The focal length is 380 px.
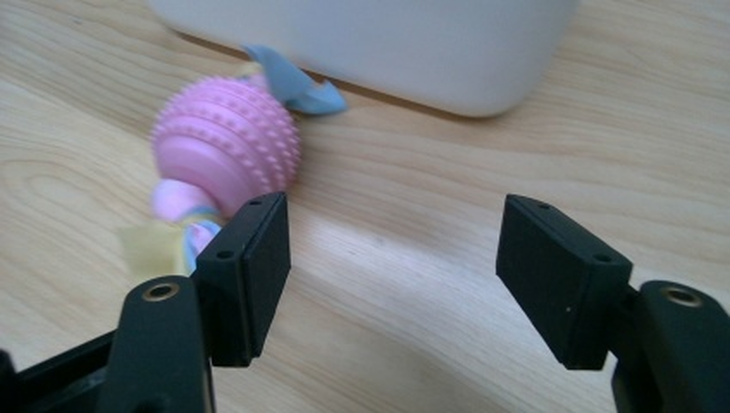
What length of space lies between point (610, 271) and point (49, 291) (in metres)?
0.203

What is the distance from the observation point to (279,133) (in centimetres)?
14.9

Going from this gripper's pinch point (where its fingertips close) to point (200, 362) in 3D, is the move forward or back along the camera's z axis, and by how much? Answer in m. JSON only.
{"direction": "back", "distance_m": 0.061}

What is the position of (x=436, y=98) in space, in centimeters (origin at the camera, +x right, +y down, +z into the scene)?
(3.7, -5.5, 19.1)

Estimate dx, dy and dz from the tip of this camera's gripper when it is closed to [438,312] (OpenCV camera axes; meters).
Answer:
(0.021, 0.036, 0.037)

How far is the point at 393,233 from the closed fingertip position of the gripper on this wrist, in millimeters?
57

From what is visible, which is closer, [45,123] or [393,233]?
[393,233]

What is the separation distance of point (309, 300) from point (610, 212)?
5.56 inches

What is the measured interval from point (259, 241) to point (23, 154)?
20.4 centimetres

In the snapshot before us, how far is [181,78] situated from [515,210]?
0.213 metres

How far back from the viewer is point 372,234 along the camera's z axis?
16.9 centimetres

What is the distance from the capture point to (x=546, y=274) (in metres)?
0.083

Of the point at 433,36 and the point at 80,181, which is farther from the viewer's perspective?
the point at 80,181

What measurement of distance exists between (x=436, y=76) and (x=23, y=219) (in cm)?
20.9

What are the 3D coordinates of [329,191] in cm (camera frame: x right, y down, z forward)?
(-1.7, -0.7, 18.1)

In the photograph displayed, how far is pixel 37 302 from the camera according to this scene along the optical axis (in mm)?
157

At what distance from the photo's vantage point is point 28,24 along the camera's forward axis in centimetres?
25.8

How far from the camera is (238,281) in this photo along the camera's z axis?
6.9 cm

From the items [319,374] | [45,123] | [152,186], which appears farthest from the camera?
[45,123]

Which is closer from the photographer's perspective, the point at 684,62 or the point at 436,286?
the point at 436,286

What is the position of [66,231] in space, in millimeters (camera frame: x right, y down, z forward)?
(-139, 12, 173)

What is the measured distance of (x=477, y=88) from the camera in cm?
17.7

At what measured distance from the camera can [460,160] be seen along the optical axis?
188 mm

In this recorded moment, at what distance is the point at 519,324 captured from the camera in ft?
0.478

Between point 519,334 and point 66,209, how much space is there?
213mm

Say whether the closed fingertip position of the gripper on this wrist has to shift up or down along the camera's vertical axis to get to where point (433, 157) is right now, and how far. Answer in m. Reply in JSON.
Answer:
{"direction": "up", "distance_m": 0.031}

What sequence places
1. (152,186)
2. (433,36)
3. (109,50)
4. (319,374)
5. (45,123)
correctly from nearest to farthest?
1. (319,374)
2. (433,36)
3. (152,186)
4. (45,123)
5. (109,50)
